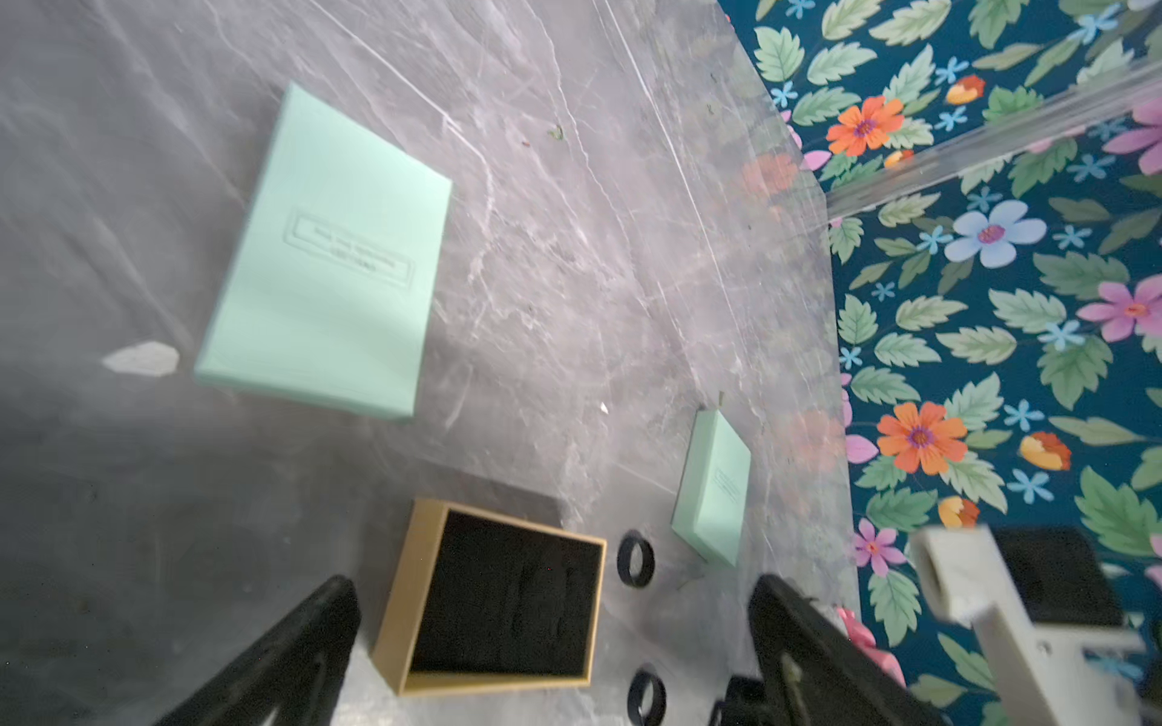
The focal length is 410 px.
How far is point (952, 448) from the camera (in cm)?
49.7
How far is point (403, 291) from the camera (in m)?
0.124
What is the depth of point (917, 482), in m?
0.511
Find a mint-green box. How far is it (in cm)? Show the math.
Location: (324, 304)
Edges: (300, 400), (386, 142)
Span in pixels = √((386 − 300)² + (400 − 142)²) = 272 px
Real span ≈ 7.7 cm
Distance = focal length × real span ÷ span in pixels = 410 × 7.7 ÷ 272 = 11.6 cm
